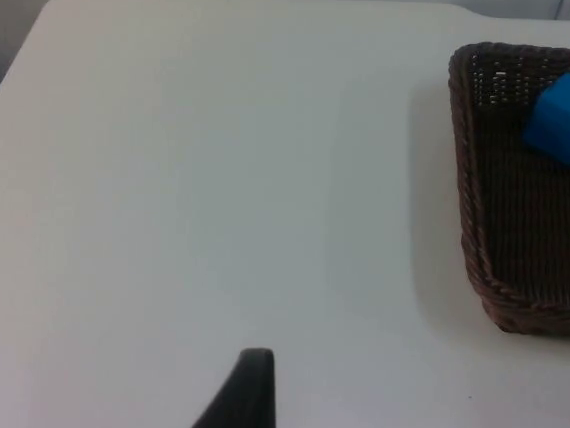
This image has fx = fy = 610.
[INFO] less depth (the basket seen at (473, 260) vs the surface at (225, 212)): the basket seen at (473, 260)
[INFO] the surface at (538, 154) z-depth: 55cm
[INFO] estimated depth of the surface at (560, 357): 44cm
